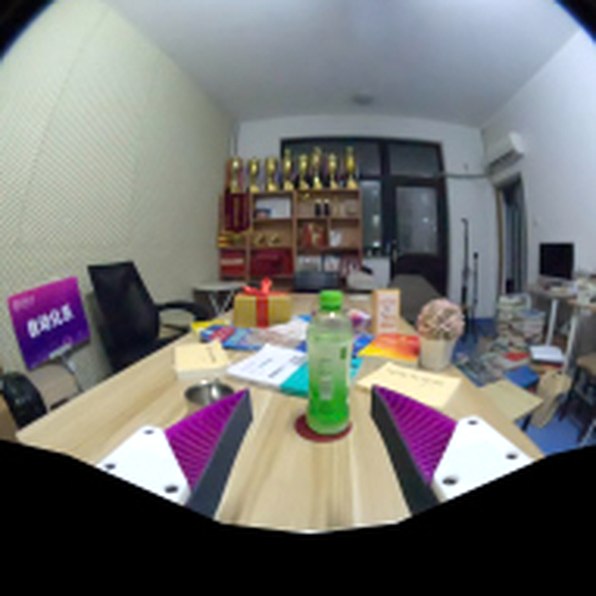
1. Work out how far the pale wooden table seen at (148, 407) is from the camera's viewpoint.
0.4 metres
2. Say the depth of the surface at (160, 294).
2.2 metres
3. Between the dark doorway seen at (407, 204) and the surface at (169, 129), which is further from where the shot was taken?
the dark doorway seen at (407, 204)
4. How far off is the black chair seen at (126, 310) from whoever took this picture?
1.4 metres
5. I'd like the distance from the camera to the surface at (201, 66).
1.8 metres
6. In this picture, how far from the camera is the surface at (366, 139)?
3.0 metres
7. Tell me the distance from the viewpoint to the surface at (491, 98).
1.8 metres
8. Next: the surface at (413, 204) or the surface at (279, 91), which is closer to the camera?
the surface at (279, 91)
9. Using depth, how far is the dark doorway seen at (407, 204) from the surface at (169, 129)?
2.9 metres
